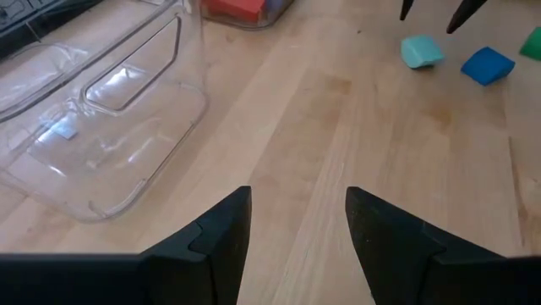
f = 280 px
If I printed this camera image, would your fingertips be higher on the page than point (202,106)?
No
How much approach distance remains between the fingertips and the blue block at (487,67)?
Approximately 182 millimeters
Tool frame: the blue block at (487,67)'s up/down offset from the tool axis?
Up by 46 millimeters
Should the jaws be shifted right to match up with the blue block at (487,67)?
Yes
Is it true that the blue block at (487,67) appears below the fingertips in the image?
No
